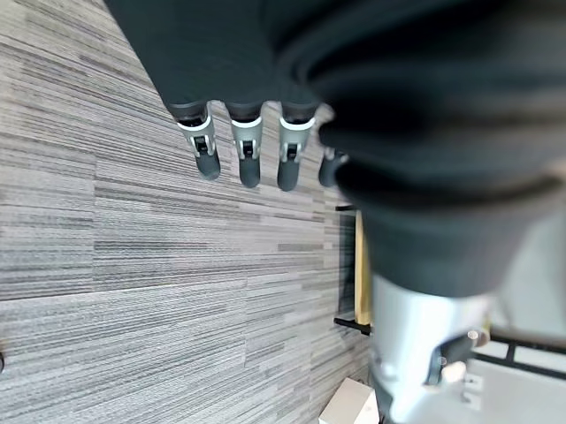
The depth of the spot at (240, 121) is 13.2 cm.
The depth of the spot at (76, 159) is 54.2 cm.
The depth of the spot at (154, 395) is 66.7 cm.
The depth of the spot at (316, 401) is 115.2 cm.
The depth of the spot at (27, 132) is 48.7 cm.
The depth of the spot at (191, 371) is 74.1 cm.
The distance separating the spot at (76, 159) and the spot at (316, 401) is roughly 117.5 cm.
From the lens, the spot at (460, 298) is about 6.1 cm away.
